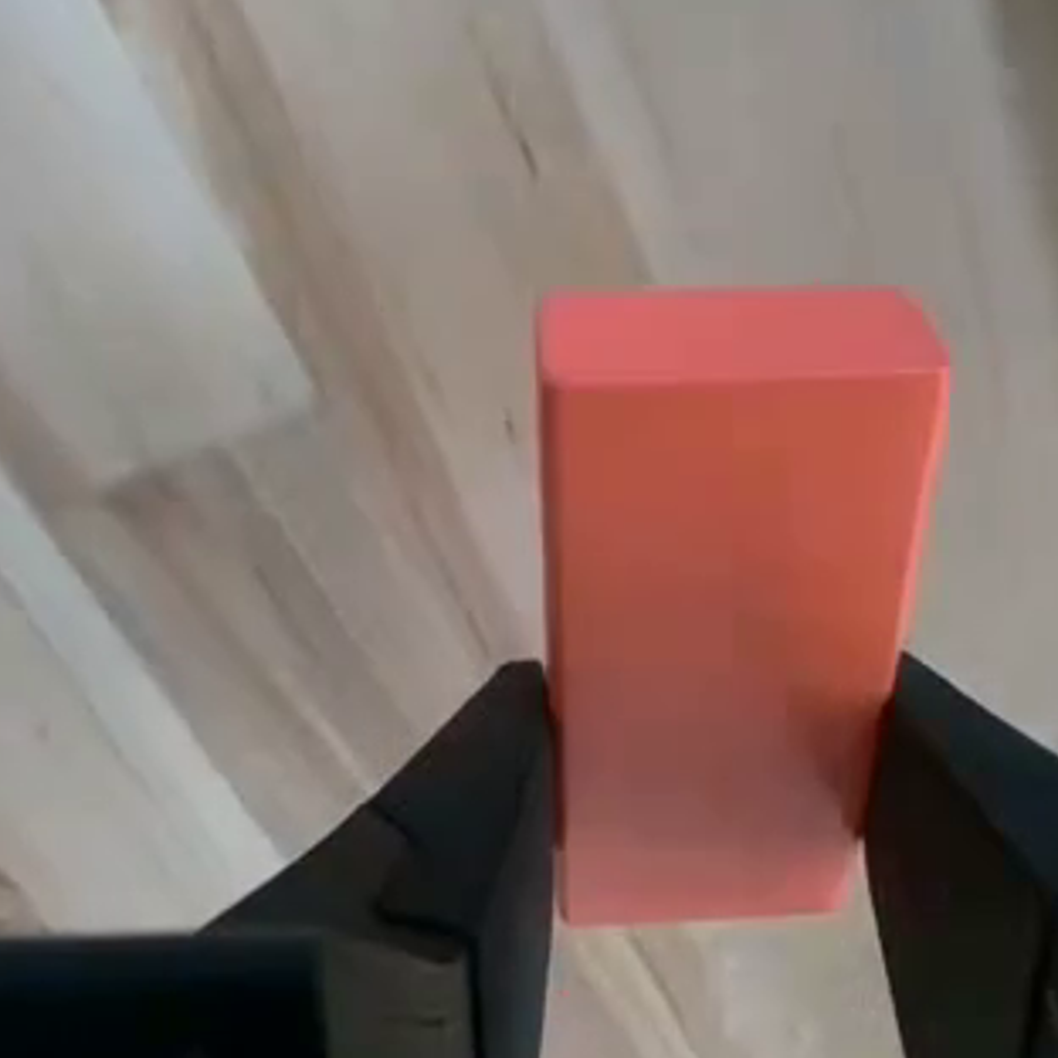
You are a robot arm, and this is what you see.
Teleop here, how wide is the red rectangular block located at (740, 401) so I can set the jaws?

27 mm

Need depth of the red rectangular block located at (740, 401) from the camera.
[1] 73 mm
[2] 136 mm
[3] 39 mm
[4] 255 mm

1

